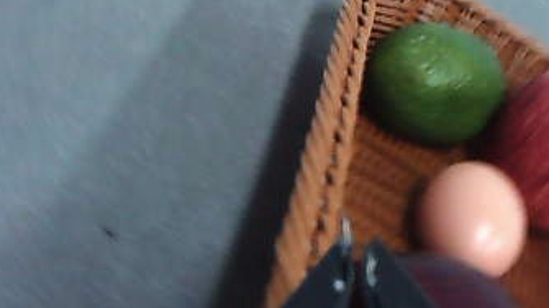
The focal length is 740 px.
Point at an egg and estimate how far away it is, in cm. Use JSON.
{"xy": [471, 218], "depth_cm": 29.3}
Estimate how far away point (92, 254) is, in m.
0.238
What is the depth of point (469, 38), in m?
0.365
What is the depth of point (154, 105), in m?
0.304
